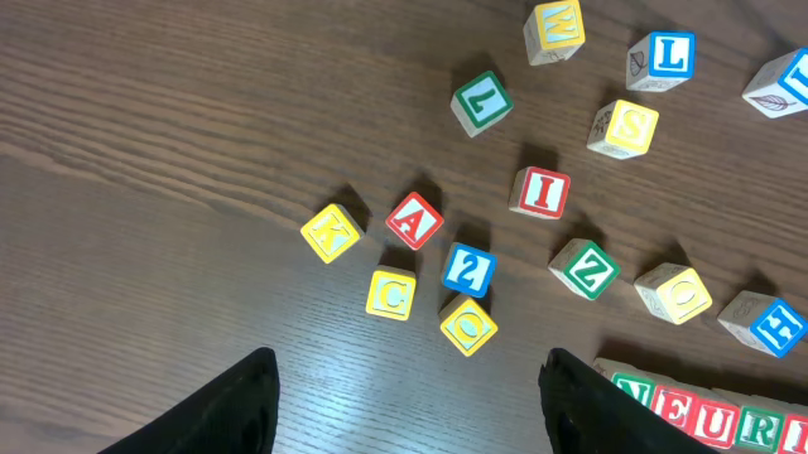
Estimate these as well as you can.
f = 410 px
I need to move sideways to line up with the yellow block at <332, 232>, and the move is 5 centimeters to the left.
The axial distance from the jaws to the green-faced cube at <481, 105> is 21 centimeters.
Relative to the gripper, the green-faced cube at <481, 105> is on the right.
Along the tool axis, the blue-framed block at <470, 283> sits beyond the tool tip by 16 centimeters.
